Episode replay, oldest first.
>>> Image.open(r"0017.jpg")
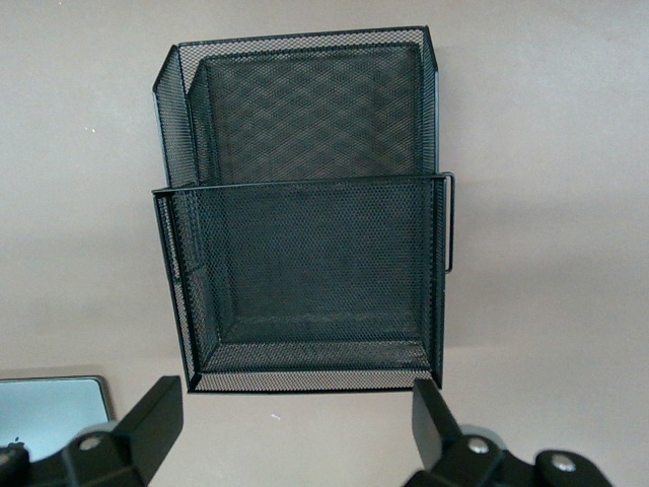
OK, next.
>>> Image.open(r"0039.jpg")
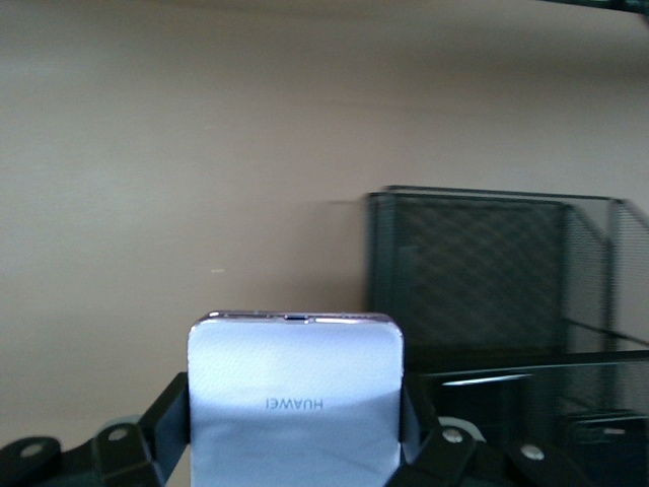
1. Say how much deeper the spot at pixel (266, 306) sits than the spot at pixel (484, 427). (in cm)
10.9 cm
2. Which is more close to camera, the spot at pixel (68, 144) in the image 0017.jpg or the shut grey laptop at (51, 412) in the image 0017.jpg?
the spot at pixel (68, 144) in the image 0017.jpg
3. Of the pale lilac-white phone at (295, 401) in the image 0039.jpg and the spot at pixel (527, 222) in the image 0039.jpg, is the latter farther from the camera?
yes
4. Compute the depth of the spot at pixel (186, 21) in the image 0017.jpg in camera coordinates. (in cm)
44.1 cm
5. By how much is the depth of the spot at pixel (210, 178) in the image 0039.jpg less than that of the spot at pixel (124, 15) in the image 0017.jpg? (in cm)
5.9 cm
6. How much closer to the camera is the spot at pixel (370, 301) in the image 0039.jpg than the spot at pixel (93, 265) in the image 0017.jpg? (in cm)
11.1 cm
